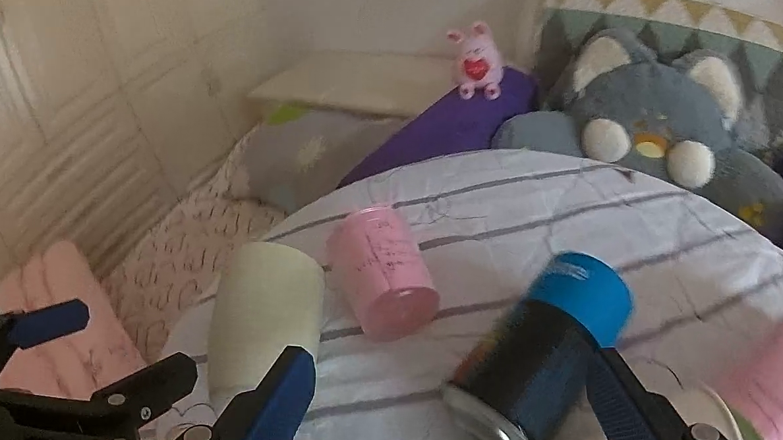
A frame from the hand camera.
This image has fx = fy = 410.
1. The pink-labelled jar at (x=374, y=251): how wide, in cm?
5.7 cm
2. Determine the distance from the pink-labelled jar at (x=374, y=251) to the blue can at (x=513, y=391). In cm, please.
12.3 cm
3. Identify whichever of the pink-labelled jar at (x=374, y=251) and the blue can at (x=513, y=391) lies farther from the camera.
the pink-labelled jar
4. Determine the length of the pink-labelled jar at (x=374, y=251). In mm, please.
88 mm
